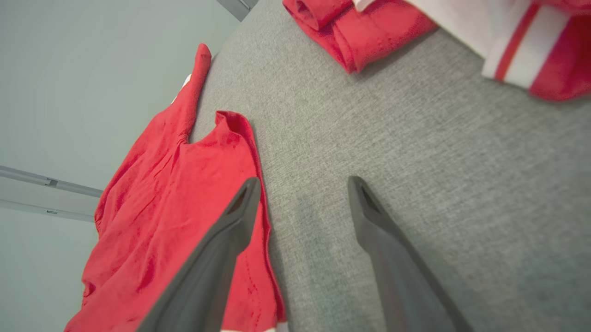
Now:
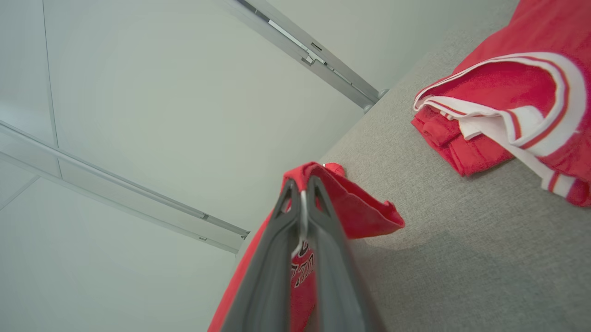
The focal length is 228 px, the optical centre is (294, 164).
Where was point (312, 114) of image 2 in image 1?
[189, 38]
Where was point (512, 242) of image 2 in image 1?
[427, 181]
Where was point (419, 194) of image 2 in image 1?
[287, 115]
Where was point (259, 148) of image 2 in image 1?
[116, 83]
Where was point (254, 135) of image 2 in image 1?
[105, 63]
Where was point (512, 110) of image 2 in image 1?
out of view
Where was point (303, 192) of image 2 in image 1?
moved
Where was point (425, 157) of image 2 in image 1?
[301, 56]
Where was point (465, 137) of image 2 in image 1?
[357, 6]
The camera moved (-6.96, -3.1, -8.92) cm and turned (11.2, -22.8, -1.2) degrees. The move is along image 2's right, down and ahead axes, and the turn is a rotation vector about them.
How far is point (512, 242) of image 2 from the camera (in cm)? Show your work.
Match in image 1: (427, 181)
Lens distortion: too large to triangulate
Depth by eye ~ 13.9 cm
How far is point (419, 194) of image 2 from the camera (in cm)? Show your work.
Match in image 1: (287, 115)
Lens distortion: small
Corrected for the turn = (287, 115) rotated by (-11.2, 22.8, 1.2) degrees = (382, 160)
Parallax in x = 382 - 419 = -37 px
Pixels from centre = 382 - 294 = 88 px
Depth = (focal length * move right - pixels from centre * move ahead) / parallax = (228 * (-6.96) - 88 * (-8.92)) / (-37) = (-1586.88 - (-784.96)) / (-37) = -801.92 / (-37) = 21.7 cm
